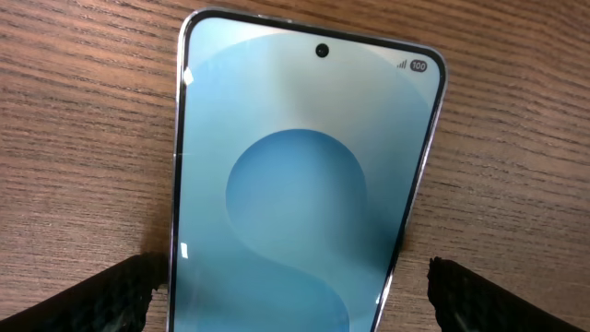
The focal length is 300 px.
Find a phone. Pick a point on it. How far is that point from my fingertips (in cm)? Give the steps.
Where the fingertips would meet: at (292, 272), depth ≈ 9.5 cm
Phone: at (308, 100), depth ≈ 8.3 cm
Forward = object depth - fingertip depth = 8.3 - 9.5 = -1.2 cm
Right of the fingertips ≈ 0.4 cm
Down from the fingertips ≈ -5.2 cm
Distance = √(forward² + right² + down²) = √((-1.2)² + 0.4² + (-5.2)²) = 5.4 cm
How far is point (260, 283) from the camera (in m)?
0.099
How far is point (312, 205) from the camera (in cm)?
9.3
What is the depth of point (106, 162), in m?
0.087
